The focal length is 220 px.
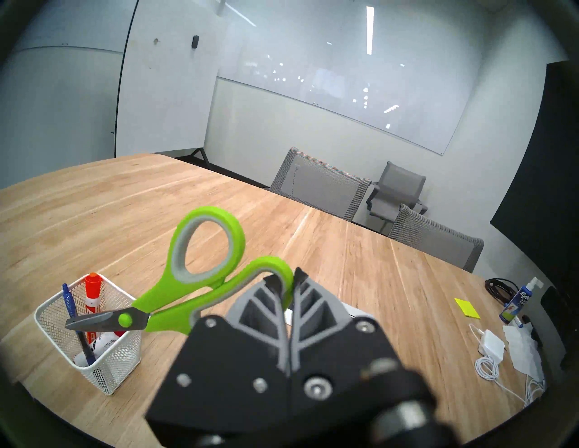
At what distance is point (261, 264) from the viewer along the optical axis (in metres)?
0.107

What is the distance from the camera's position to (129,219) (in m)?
0.503

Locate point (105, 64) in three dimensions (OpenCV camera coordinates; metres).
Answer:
(-1.487, -1.254, 1.412)

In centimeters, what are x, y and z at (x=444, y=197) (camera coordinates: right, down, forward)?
(139.0, -17.8, 180.0)

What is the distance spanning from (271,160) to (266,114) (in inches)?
21.64

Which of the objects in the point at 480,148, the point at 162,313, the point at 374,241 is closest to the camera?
the point at 162,313

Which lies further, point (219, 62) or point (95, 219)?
point (219, 62)

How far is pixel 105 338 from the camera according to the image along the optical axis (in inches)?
7.90

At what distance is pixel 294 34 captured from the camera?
7.102 ft

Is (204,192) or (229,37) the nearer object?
(204,192)

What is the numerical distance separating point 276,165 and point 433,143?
178.0 centimetres

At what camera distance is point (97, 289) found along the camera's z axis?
0.710ft

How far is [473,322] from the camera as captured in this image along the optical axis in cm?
54.8

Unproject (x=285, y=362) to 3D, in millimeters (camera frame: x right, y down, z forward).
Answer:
(0, 44, 63)

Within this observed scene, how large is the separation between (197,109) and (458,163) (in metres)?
2.741

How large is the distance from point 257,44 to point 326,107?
109.4cm

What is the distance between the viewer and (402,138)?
2214mm

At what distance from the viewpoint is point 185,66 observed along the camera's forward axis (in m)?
1.964

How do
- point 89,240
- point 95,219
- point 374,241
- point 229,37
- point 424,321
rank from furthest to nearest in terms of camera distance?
point 229,37 → point 374,241 → point 424,321 → point 95,219 → point 89,240

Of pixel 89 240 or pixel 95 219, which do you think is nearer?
pixel 89 240

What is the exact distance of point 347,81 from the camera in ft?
7.172

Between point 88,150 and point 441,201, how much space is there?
316.2cm

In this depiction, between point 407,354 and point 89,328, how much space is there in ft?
1.671
